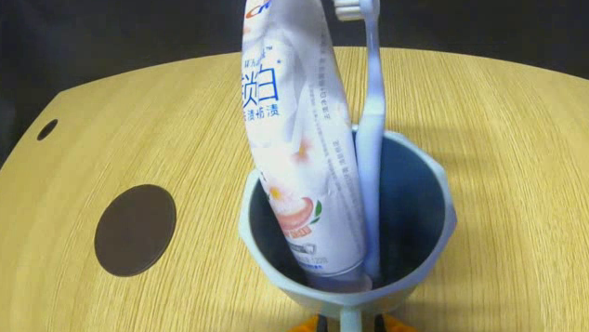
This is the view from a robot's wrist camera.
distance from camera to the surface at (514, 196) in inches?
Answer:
7.8
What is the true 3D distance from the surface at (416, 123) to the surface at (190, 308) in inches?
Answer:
10.4
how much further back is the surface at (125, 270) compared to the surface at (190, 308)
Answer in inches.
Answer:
1.4
